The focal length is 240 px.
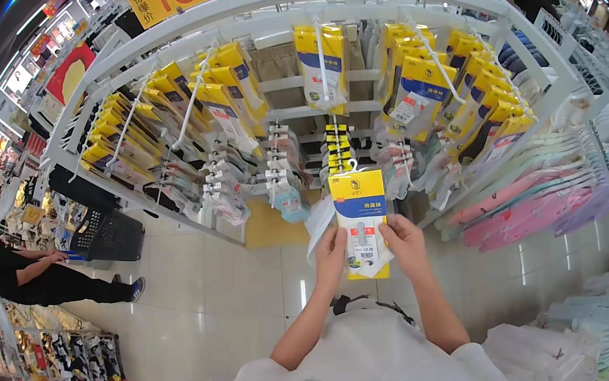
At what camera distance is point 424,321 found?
1.212ft

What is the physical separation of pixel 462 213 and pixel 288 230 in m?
1.071

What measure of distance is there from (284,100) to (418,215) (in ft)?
4.432

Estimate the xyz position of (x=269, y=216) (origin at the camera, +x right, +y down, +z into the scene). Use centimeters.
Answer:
(-24.2, 17.8, 160.4)

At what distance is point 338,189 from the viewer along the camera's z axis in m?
0.402

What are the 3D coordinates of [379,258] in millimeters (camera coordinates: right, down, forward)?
(146, 133, 436)

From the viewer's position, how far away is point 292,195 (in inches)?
26.33

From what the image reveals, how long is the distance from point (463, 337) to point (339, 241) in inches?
12.67

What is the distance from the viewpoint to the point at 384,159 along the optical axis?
671 millimetres

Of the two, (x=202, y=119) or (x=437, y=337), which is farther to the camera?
(x=202, y=119)

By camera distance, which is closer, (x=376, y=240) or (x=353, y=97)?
(x=376, y=240)

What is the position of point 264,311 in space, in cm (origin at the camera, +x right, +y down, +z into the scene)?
(-28.9, 84.2, 149.5)

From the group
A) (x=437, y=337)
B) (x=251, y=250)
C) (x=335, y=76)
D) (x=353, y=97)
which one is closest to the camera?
(x=437, y=337)

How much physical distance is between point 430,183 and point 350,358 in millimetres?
625

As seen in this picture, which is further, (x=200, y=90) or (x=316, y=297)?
(x=316, y=297)

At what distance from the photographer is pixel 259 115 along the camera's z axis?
0.566 m

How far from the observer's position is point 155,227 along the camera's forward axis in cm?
184.6

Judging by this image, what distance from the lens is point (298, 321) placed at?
0.405 m

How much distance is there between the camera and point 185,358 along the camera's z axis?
137.4cm

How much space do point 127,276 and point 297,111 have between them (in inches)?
91.92

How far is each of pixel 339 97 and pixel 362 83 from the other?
9.71 inches

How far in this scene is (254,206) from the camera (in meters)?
1.642

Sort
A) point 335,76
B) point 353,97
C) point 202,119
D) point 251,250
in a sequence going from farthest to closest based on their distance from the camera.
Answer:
point 251,250
point 353,97
point 202,119
point 335,76
